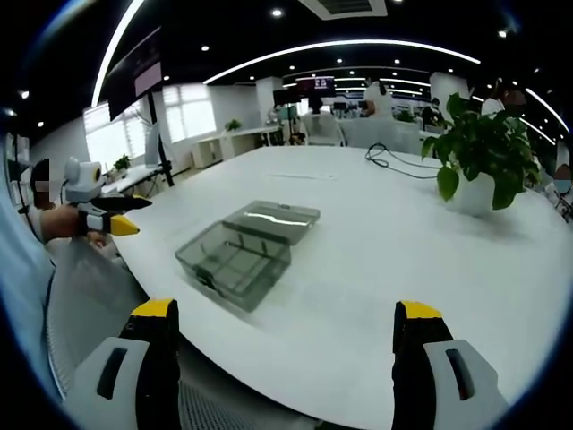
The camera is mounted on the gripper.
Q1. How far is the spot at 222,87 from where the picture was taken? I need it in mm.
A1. roughly 4618 millimetres

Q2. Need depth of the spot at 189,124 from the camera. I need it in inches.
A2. roughly 167.4 inches

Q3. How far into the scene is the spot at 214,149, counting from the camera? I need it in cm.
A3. roughly 440.4 centimetres

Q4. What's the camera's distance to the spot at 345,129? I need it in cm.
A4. roughly 175.6 centimetres

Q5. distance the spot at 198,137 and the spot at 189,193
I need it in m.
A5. roughly 4.940 metres

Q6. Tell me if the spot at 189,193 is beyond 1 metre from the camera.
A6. no

